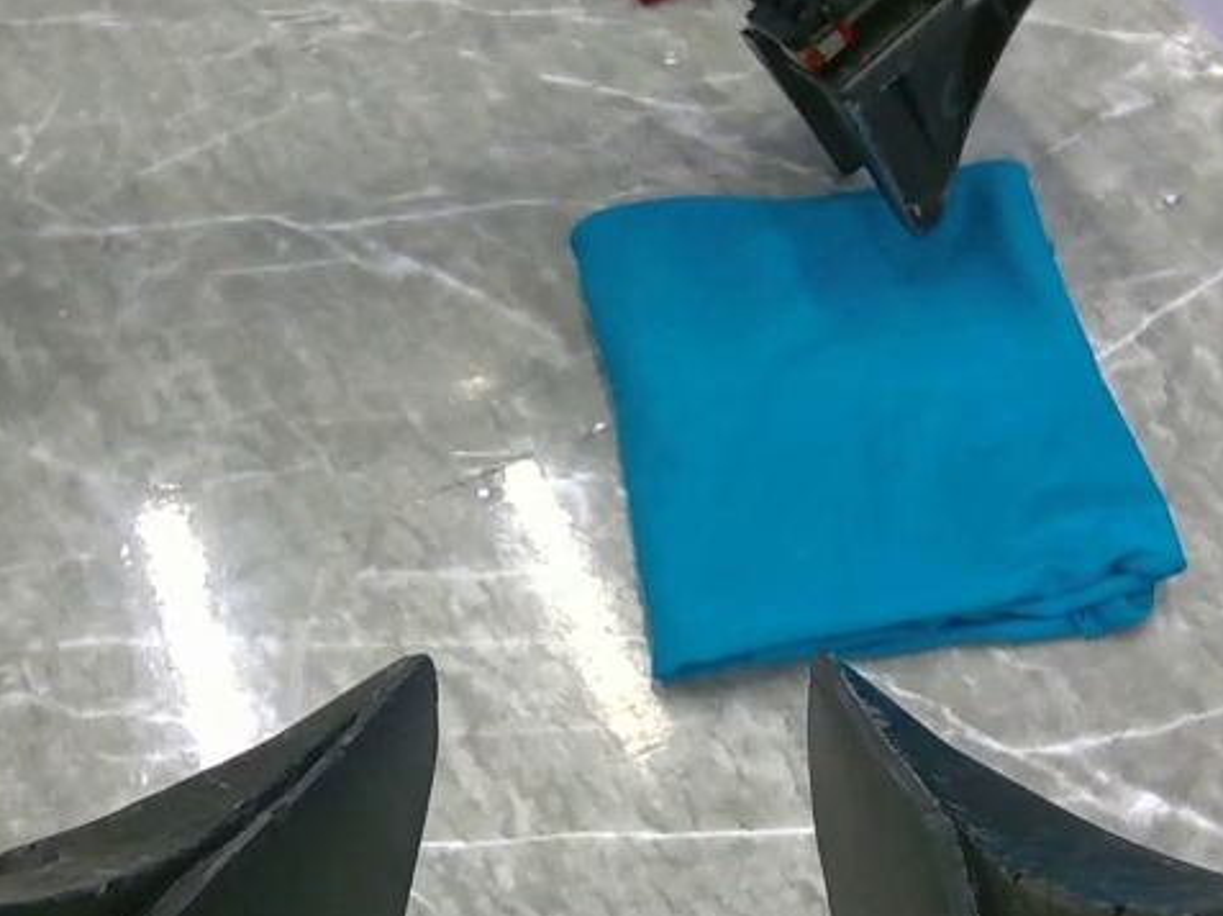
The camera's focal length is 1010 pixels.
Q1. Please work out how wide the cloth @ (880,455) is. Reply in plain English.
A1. That'd be about 21.0 cm.

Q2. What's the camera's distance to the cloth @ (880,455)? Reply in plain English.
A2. Approximately 41.1 cm.

